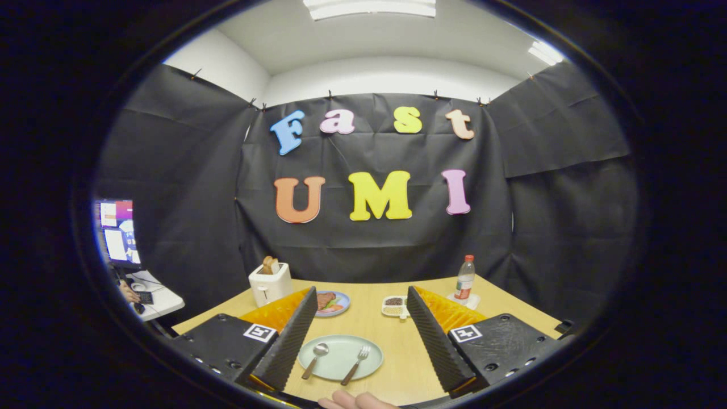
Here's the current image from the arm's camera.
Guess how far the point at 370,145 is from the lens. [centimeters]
Somewhere near 104.6 cm.

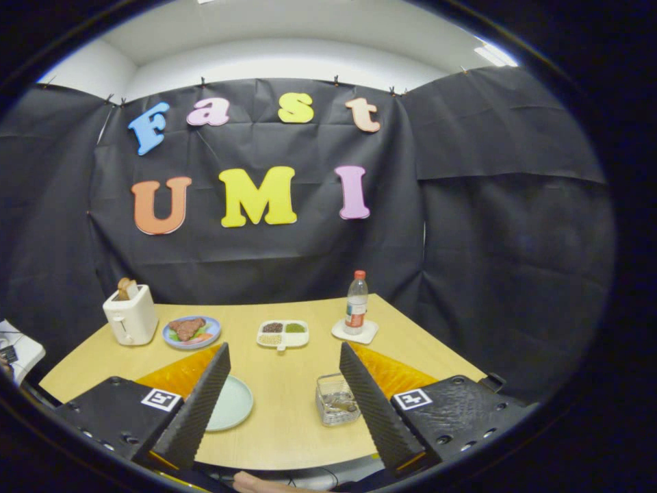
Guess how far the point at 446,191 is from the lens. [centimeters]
Somewhere near 94.9 cm.

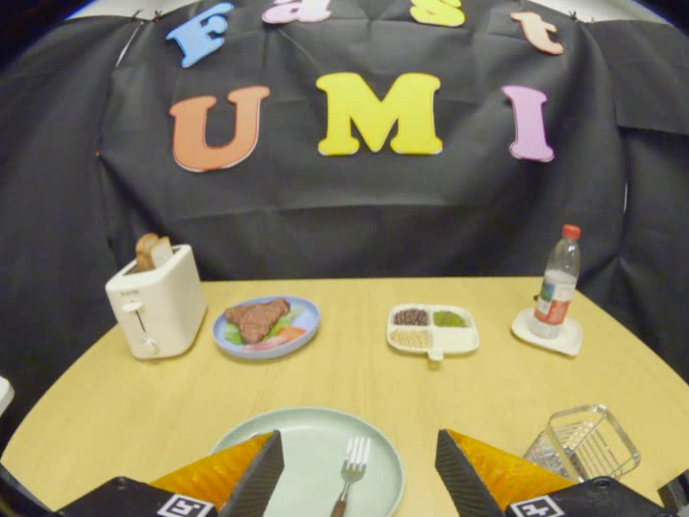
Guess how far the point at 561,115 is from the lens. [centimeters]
Somewhere near 72.0 cm.

